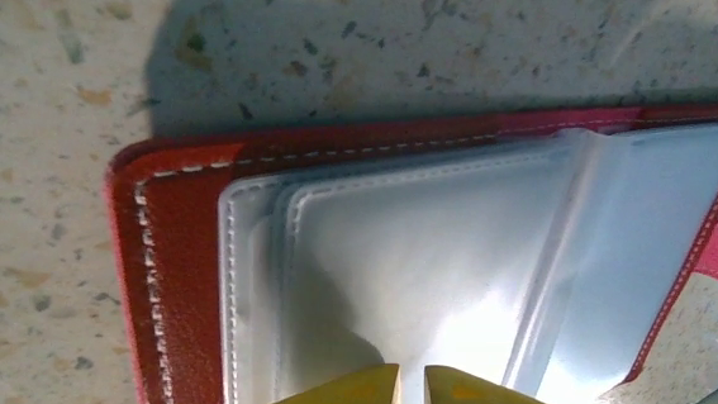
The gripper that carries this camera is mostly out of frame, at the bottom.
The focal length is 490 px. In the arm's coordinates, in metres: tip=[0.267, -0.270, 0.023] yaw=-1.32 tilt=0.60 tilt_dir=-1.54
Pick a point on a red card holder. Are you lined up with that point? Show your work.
Red card holder: pixel (431, 261)
Where the gripper would land if lowered straight down: (375, 343)
Error right in the image ~ 0.006 m
Error up in the image ~ 0.026 m
Image right, in the arm's axes = (cos(yaw), sin(yaw)) = (cos(-1.32), sin(-1.32)) = (0.248, -0.969)
Image up, in the arm's axes = (-sin(yaw), cos(yaw)) = (0.969, 0.248)
Move = error right * image right + error up * image up = 0.006 * (0.248, -0.969) + 0.026 * (0.969, 0.248) = (0.027, 0.001) m
New position = tip + move = (0.267, -0.270) + (0.027, 0.001) = (0.294, -0.269) m
Length of the move = sqrt(0.027**2 + 0.001**2) = 0.027 m
Lined up (within 0.02 m)? 0.027 >= 0.02, so no
